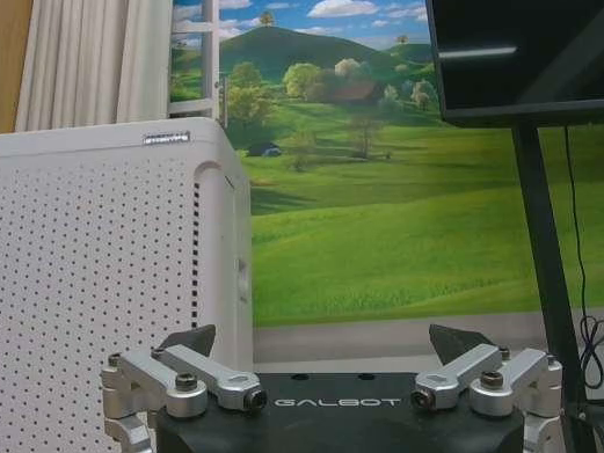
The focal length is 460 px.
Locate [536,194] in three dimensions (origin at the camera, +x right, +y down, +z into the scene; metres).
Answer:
(0.502, -0.069, 0.979)

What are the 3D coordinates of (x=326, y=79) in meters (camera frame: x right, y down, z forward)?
(0.065, -0.403, 1.253)

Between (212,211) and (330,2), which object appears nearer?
(212,211)

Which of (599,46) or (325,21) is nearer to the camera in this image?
(599,46)

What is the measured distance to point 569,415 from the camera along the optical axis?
0.849 metres

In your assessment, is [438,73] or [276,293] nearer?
[438,73]

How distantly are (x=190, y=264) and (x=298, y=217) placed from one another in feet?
1.871

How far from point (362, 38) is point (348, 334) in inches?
31.71

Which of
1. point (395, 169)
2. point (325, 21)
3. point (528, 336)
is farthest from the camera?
point (325, 21)

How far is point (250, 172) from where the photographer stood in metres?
1.202

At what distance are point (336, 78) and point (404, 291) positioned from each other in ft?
1.974

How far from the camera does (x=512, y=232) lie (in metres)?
1.101

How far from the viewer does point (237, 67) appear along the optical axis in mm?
1291

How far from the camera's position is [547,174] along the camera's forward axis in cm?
112.4

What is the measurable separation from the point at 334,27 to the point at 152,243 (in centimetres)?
93.8

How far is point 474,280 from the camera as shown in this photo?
42.55 inches

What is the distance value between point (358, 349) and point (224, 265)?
0.527 metres

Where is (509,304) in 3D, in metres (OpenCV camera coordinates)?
(0.482, 0.181, 1.061)

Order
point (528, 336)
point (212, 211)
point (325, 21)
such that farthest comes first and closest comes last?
1. point (325, 21)
2. point (528, 336)
3. point (212, 211)

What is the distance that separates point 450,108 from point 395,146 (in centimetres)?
27.9

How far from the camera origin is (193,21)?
134.7 centimetres

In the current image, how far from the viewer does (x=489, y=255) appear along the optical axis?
109.2 centimetres

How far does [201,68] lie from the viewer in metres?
1.301
